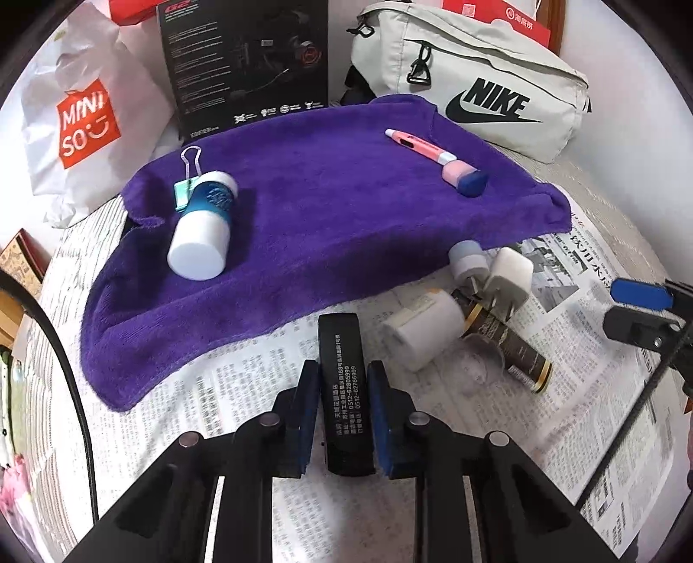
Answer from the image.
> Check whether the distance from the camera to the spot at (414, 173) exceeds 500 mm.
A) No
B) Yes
A) No
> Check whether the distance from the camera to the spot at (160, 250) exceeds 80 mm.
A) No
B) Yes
B) Yes
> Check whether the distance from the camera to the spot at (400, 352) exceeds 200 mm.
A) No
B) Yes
A) No
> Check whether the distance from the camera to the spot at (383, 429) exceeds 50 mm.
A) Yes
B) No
A) Yes
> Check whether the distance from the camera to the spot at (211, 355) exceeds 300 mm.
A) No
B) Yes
A) No
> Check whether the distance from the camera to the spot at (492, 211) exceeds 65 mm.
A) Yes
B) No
A) Yes
